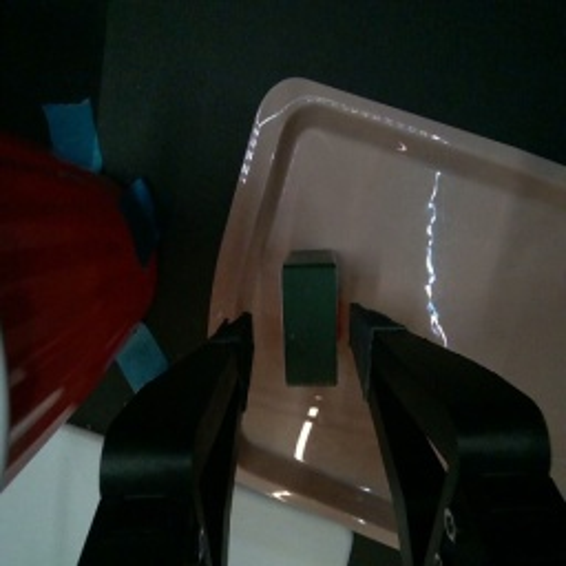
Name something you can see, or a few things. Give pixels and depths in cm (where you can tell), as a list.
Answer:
- pink tray [454, 244]: 16.9 cm
- red cup [56, 266]

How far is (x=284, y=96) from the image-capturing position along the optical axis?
160mm

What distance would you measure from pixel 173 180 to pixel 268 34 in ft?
0.241

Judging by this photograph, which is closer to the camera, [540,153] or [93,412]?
[540,153]

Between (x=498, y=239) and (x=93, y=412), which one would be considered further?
(x=93, y=412)

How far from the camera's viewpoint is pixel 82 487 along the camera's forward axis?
0.701 ft

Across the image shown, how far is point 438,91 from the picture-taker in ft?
0.535

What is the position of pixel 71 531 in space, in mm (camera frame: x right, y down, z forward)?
(-136, 119, 218)

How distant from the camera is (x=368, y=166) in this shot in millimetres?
169

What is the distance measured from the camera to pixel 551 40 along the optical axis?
0.155 metres

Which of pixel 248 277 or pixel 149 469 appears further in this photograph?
pixel 248 277

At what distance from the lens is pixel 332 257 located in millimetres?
162

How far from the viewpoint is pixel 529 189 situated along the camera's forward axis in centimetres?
16.0

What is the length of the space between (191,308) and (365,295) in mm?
95

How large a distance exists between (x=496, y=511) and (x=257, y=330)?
13.2 centimetres

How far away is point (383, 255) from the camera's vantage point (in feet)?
0.571

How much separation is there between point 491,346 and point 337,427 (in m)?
0.085

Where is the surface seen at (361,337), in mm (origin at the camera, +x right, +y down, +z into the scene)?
(29, 15, 130)
